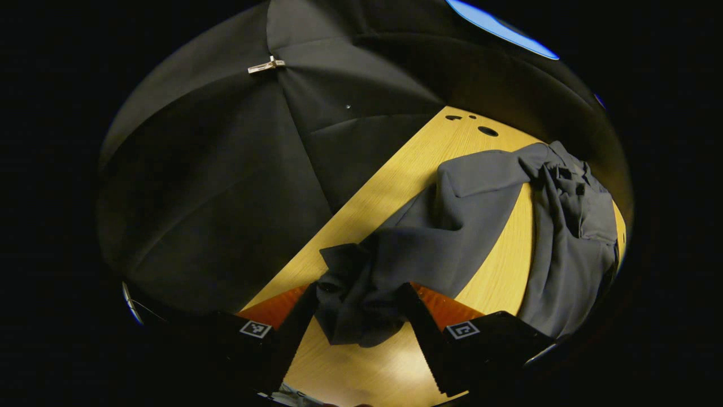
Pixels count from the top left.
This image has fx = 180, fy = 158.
1. What's the range from the camera to the surface at (423, 281)?
132 mm
2. What's the range from the camera to the surface at (371, 195)?
223 mm
3. What's the range from the camera to the surface at (226, 207)?
427 mm
4. What's the range from the camera to the surface at (510, 168)?
202 mm
5. What's the range from the camera to the surface at (418, 210)?
195 mm
6. What's the range from the camera to the surface at (392, 128)?
529 mm
7. distance from camera to the surface at (470, 206)?
184 mm
